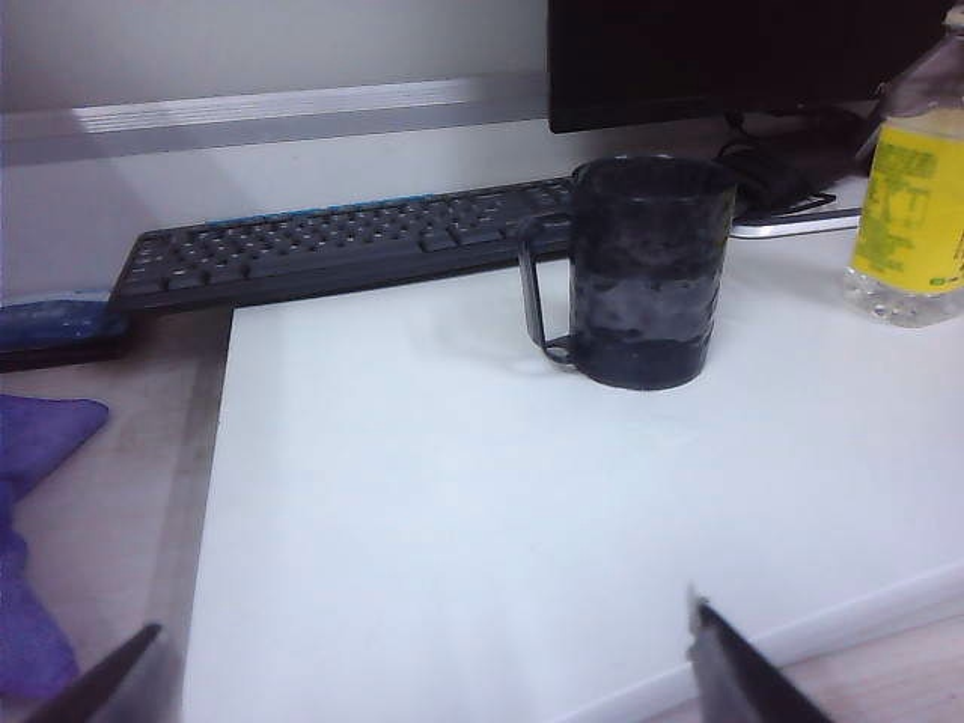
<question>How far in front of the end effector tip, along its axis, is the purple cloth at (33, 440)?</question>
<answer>approx. 25.2 centimetres</answer>
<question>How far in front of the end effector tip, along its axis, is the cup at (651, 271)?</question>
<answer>approx. 22.9 centimetres</answer>
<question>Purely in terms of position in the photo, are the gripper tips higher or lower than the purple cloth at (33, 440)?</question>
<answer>lower</answer>
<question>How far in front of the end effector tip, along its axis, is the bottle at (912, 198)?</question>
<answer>approx. 29.8 centimetres</answer>
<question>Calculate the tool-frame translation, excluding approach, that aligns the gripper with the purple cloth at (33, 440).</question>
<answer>left: 25.4 centimetres, then down: 14.7 centimetres</answer>
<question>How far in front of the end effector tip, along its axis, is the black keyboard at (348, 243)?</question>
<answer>approx. 39.2 centimetres</answer>
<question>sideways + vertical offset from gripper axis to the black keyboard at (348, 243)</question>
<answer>left: 9.6 centimetres, then down: 7.8 centimetres</answer>
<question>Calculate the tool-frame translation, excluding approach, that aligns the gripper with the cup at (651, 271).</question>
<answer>right: 7.8 centimetres, then down: 3.5 centimetres</answer>
